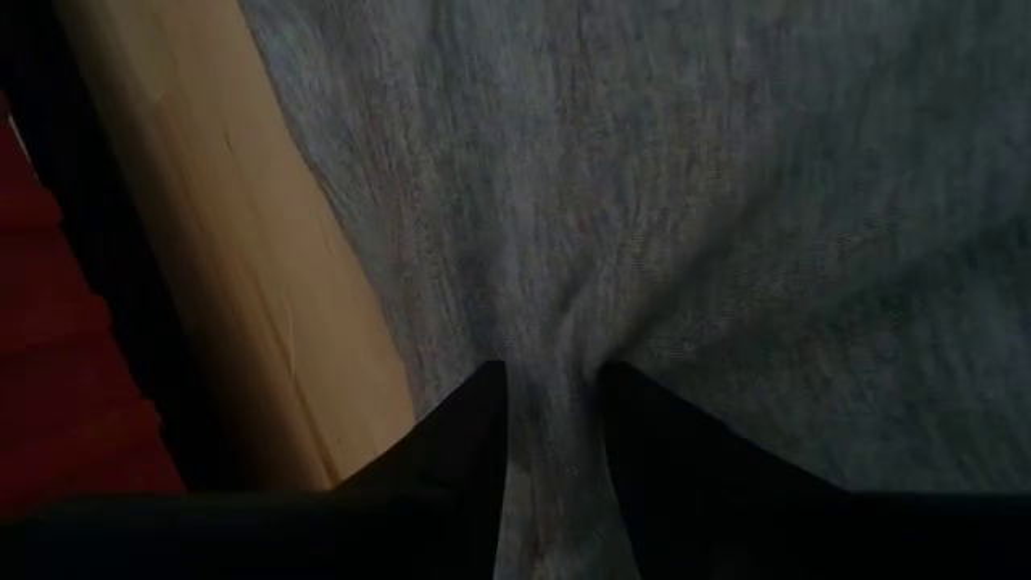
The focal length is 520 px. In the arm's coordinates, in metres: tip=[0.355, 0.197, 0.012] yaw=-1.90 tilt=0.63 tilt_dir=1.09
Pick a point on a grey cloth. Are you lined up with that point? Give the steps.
Grey cloth: pixel (693, 187)
Spot straight below the gripper: (582, 375)
Error right in the picture ≈ 0.019 m
Error up in the picture ≈ 0.041 m
Picture right, in the arm's axes = (cos(yaw), sin(yaw)) = (cos(-1.90), sin(-1.90)) = (-0.323, -0.946)
Picture up, in the arm's axes = (-sin(yaw), cos(yaw)) = (0.946, -0.323)
Move = error right × picture right + error up × picture up = 0.019 × (-0.323, -0.946) + 0.041 × (0.946, -0.323) = (0.033, -0.031) m
Target = tip + move = (0.355, 0.197) + (0.033, -0.031) = (0.388, 0.166) m
Distance to move = √(0.033² + (-0.031)²) = 0.045 m
Lined up (within 0.02 m)? 0.045 ≥ 0.02, so no
